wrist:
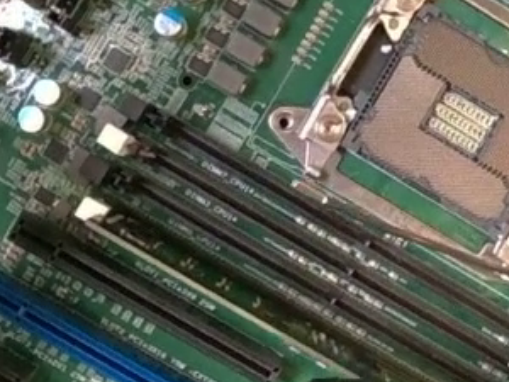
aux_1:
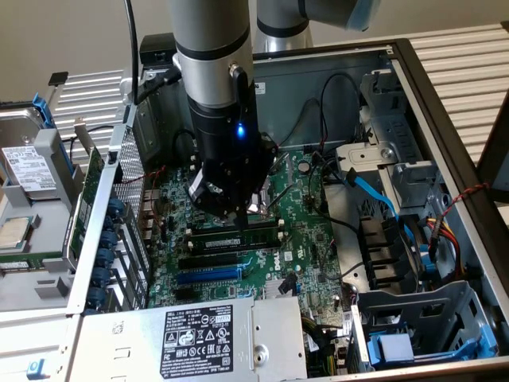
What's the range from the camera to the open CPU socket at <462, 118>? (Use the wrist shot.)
0.205 m

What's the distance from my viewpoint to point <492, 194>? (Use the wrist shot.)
0.204 m

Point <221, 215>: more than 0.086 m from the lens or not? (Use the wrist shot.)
yes

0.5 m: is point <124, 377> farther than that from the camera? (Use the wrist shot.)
no

